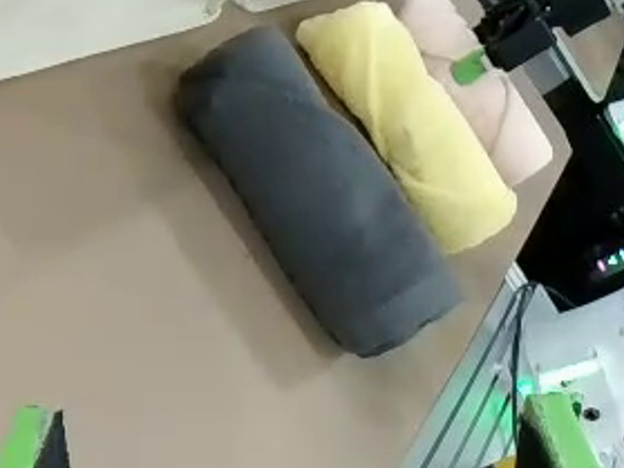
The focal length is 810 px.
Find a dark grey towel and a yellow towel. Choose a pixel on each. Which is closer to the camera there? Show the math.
Dark grey towel: at (345, 238), depth ≈ 46.6 cm
Yellow towel: at (361, 48), depth ≈ 62.2 cm
Depths: 46.6 < 62.2
Closer: dark grey towel
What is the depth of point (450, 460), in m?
0.802
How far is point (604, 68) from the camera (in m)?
2.139
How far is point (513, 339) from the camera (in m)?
1.009
